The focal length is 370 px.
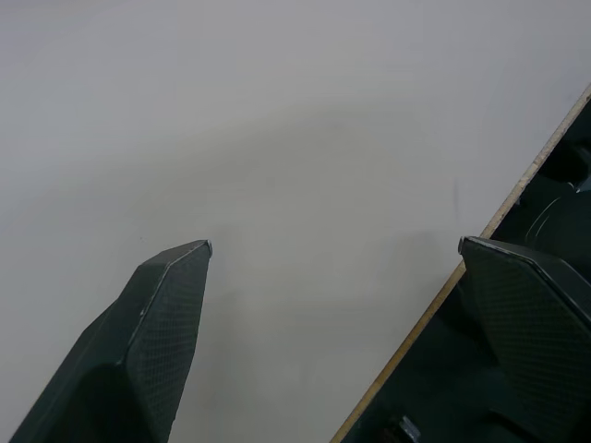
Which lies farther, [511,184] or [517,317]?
[511,184]

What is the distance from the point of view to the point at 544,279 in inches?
2.62

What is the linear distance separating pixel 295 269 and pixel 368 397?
4.2 centimetres

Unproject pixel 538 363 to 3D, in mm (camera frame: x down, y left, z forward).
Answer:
(27, -47, 69)

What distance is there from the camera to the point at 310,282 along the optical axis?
0.113m

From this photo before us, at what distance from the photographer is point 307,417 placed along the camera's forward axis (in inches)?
3.94

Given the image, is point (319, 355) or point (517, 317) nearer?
point (517, 317)

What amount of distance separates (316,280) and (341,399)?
0.034m

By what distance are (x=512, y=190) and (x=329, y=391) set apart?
0.289ft

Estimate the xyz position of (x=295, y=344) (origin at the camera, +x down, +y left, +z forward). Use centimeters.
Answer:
(3.5, 0.0, 10.7)

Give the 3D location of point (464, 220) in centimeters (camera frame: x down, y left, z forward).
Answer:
(-0.2, -5.5, 11.7)

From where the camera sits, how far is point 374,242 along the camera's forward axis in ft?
0.380

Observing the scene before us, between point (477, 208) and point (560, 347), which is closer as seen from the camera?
point (560, 347)

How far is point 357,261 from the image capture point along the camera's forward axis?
0.374 ft

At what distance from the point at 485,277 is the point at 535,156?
63mm

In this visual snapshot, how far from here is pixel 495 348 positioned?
0.085m

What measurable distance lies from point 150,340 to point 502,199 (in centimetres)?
11.3

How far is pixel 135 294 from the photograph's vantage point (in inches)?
2.60

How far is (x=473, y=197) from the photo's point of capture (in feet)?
0.393

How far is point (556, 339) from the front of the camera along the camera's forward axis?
64mm
